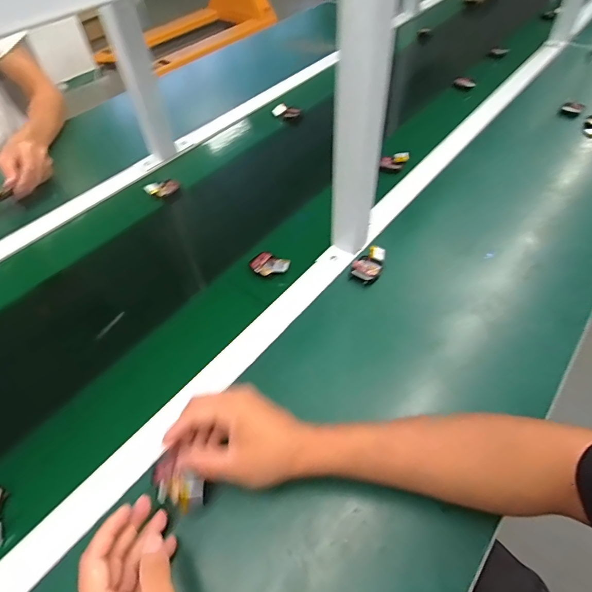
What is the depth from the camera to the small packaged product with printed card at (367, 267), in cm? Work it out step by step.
Edges: (378, 246), (361, 282)
True span across the view ≈ 5.7 cm
Span in pixels = sqrt((378 - 361)^2 + (282 - 246)^2) = 40 px
Focal length ≈ 400 px
Distance from the camera = focal length * true span / span in pixels = 400 * 5.7 / 40 = 57.0 cm
